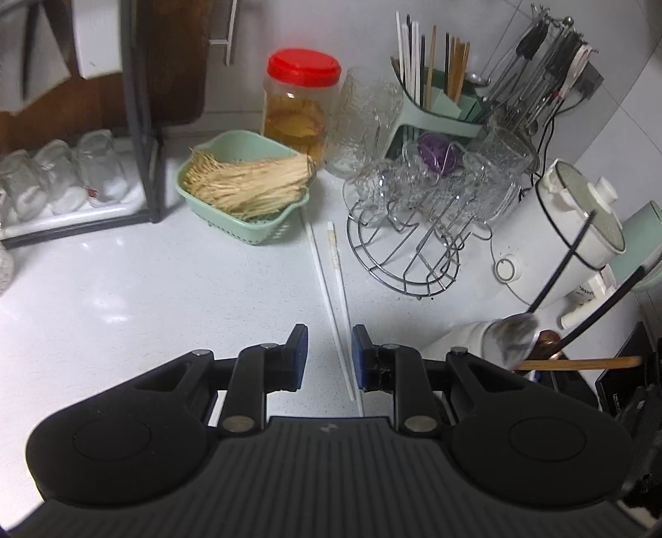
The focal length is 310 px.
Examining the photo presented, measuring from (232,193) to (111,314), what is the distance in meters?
0.189

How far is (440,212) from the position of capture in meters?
0.409

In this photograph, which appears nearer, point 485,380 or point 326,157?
point 485,380

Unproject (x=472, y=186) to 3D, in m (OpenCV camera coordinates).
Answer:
(0.185, -0.097, 0.367)

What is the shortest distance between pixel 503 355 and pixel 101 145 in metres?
0.451

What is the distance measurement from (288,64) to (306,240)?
21.6 centimetres

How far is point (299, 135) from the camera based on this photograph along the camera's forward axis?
0.370 metres

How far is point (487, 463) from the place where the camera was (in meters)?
0.046

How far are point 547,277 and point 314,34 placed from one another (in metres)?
0.473

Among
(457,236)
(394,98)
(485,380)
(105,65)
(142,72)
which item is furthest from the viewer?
(457,236)

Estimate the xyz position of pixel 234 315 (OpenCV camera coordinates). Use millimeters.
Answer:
(-98, 56, 306)

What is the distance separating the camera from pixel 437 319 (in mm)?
368

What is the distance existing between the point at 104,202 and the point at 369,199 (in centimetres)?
33.0

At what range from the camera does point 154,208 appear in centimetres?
31.6

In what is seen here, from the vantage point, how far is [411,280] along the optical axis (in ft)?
1.280

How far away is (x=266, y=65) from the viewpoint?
369 millimetres

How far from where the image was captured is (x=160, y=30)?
231 mm

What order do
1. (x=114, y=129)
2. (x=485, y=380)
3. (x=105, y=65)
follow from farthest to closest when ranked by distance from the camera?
(x=114, y=129)
(x=105, y=65)
(x=485, y=380)

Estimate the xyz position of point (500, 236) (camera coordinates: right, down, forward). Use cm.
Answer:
(27.5, -4.0, 44.6)

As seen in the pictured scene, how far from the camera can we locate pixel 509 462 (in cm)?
4.4

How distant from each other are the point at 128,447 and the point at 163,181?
403 millimetres

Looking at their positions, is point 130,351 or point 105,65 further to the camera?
point 130,351
